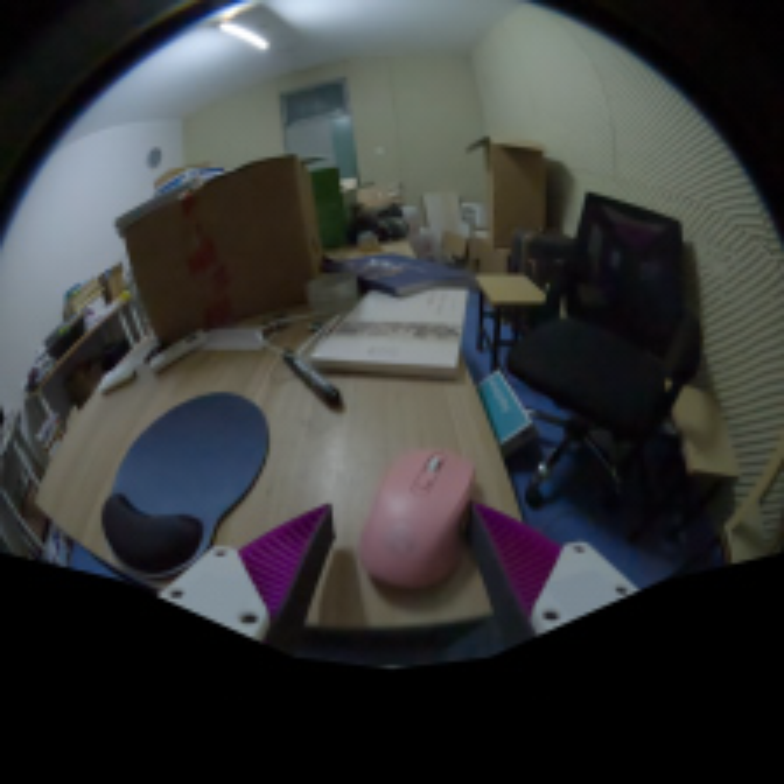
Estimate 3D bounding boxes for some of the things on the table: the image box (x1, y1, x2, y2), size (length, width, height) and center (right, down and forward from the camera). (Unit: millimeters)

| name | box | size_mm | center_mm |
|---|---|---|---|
| pink computer mouse | [360, 448, 476, 588] | [84, 54, 52] | [18, 80, 174] |

